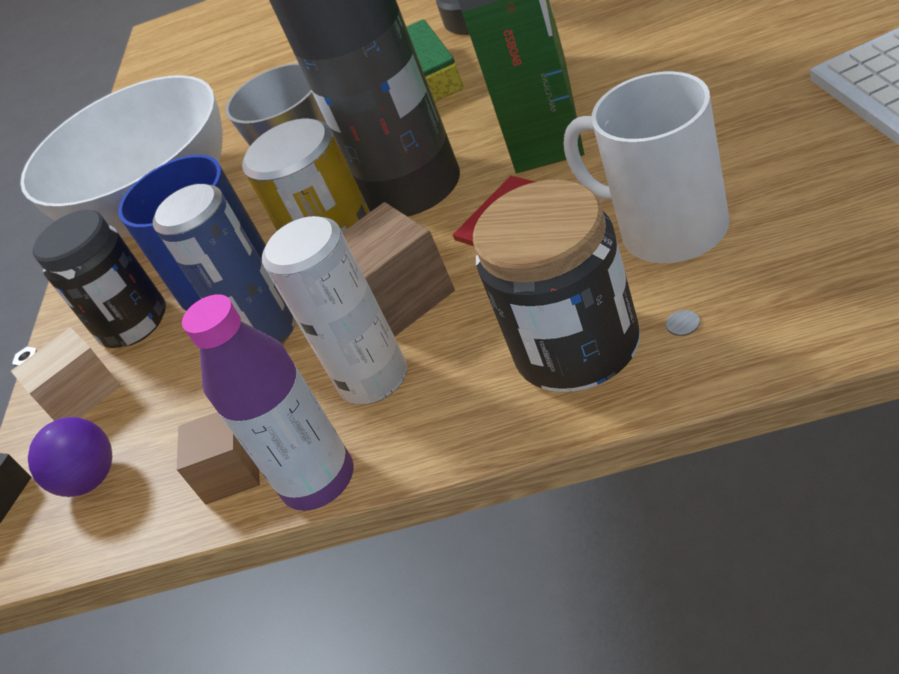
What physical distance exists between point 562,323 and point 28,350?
0.503 metres

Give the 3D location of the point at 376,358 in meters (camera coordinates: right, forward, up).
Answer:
(-0.049, 0.673, -0.014)

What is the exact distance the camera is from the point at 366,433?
682 mm

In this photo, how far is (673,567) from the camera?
1.292 m

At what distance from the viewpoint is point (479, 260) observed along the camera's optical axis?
618 millimetres

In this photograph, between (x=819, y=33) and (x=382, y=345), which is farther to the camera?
(x=819, y=33)

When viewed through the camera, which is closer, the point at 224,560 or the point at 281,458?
the point at 281,458

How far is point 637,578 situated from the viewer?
129.8 centimetres

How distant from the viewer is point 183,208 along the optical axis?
0.698 m

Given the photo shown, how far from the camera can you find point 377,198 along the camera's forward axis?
2.742 feet

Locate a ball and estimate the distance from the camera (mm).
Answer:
(70, 457), 691 mm

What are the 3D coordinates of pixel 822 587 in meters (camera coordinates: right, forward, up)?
(0.451, 1.212, -0.303)

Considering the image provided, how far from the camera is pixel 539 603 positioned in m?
1.316

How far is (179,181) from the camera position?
84.3cm

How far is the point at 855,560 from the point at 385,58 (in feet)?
2.838

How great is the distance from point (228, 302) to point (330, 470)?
0.136 metres

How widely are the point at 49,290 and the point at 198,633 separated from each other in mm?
701

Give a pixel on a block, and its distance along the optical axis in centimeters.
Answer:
(66,377), 77.1 centimeters
